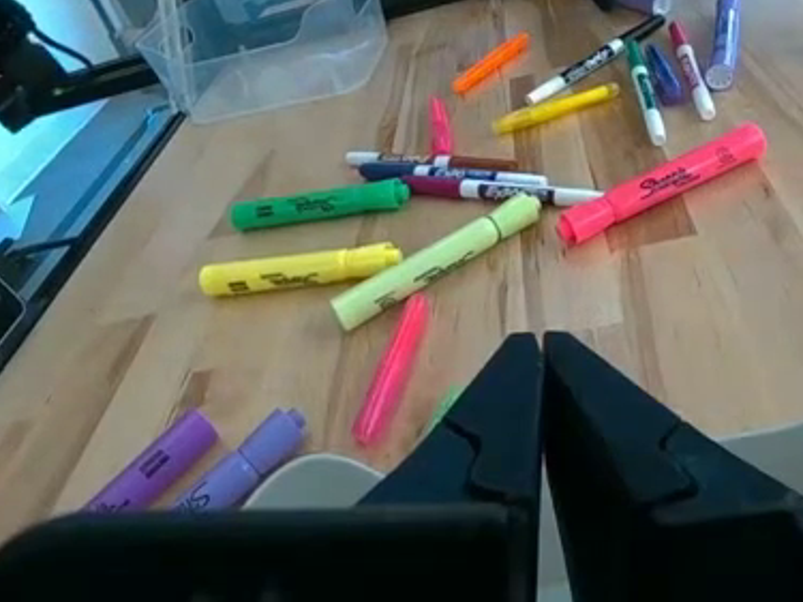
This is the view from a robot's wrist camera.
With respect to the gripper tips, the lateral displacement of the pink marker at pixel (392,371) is 0.050 m left.
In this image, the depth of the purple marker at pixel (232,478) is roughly 0.277 m.
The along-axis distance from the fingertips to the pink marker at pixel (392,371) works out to 0.174 m.
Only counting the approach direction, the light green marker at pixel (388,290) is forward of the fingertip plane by 0.225 m.
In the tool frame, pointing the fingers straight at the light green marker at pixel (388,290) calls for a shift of 0.058 m left and 0.091 m down.
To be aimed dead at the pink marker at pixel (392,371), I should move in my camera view down.
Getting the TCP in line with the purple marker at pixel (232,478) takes 0.111 m left and 0.131 m down.
